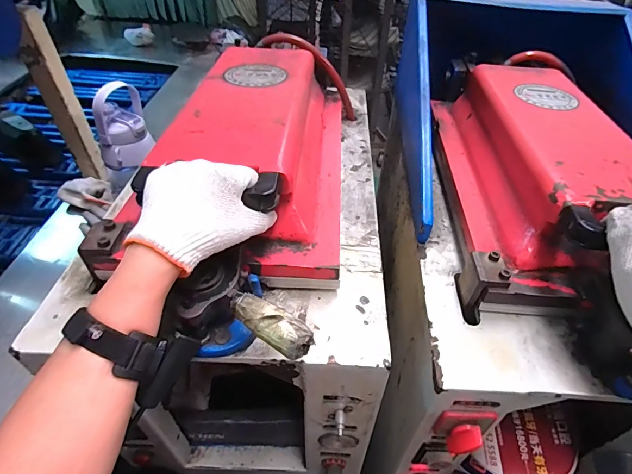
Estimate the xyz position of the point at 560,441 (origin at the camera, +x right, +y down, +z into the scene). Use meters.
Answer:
(0.408, 0.341, 0.588)

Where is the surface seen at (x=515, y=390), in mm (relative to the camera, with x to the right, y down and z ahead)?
(204, 157, 366)

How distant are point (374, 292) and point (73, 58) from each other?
1.43 m

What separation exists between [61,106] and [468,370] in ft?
2.66

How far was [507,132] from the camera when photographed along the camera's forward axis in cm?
52.4

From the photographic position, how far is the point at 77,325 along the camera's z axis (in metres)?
0.29

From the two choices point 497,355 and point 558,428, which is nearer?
point 497,355

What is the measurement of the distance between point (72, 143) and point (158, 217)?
57.7 centimetres

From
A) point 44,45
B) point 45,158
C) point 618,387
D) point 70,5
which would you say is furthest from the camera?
point 70,5

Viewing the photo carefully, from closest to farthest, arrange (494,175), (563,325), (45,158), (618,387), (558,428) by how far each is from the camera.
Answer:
(618,387)
(563,325)
(494,175)
(558,428)
(45,158)

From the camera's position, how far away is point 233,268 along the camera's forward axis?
394 millimetres

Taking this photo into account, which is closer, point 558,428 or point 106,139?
point 558,428

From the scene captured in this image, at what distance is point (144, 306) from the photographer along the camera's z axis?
1.032ft

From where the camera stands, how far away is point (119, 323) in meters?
0.30

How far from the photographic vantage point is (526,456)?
23.26 inches

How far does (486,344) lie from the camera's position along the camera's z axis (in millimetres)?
406

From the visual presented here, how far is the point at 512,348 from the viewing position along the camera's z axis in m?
0.40

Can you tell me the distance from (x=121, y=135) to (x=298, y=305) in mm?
520

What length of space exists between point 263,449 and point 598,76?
946 mm

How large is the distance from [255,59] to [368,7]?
1360 millimetres

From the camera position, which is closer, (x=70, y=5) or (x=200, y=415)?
(x=200, y=415)

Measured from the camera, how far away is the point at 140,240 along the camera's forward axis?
1.063 ft

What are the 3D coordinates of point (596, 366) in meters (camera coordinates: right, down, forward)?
(0.298, 0.137, 0.375)
